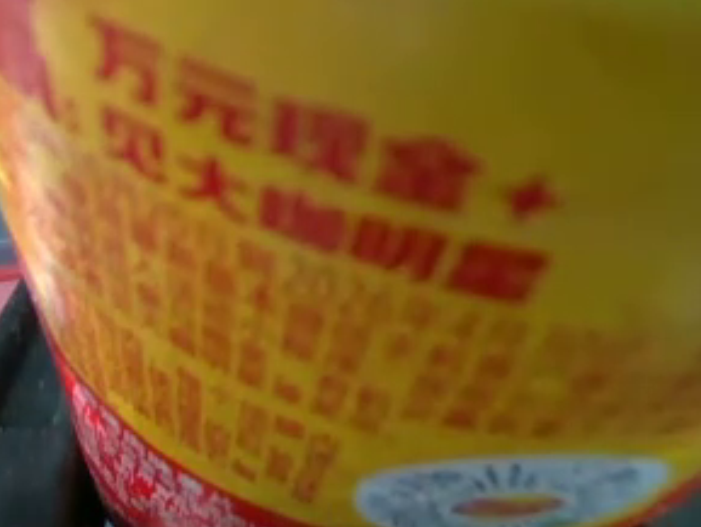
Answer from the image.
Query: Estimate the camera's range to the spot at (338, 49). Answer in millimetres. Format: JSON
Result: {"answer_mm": 33}
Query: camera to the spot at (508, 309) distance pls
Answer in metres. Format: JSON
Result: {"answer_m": 0.041}
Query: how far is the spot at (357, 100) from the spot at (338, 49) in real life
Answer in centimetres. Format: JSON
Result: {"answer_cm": 0.2}
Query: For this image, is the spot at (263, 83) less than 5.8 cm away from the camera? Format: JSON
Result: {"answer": true}
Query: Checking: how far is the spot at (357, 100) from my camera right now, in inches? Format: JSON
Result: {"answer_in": 1.3}
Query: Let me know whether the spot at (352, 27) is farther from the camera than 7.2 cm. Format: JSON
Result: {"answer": false}
